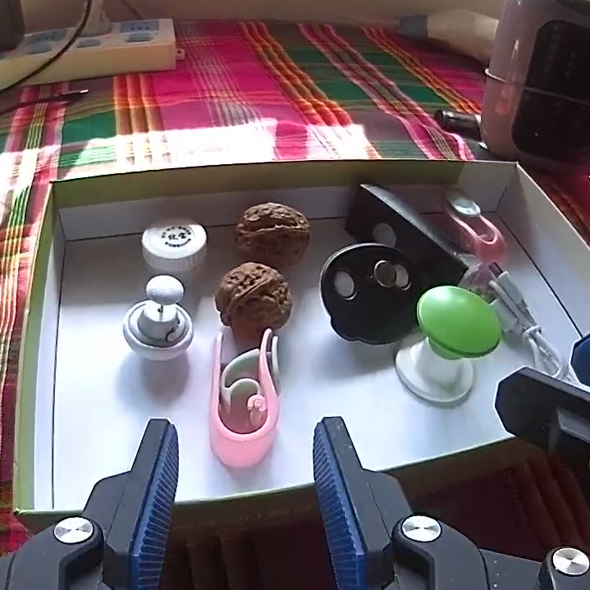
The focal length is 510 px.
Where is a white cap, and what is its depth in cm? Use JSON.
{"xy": [173, 244], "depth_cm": 20.7}
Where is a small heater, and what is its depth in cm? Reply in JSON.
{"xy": [564, 75], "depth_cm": 25.5}
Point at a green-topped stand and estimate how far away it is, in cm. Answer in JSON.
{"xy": [459, 316], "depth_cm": 17.0}
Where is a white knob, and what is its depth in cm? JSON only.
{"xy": [159, 321], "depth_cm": 17.9}
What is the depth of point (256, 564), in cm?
14.2
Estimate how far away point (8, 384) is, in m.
0.18
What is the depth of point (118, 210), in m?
0.23
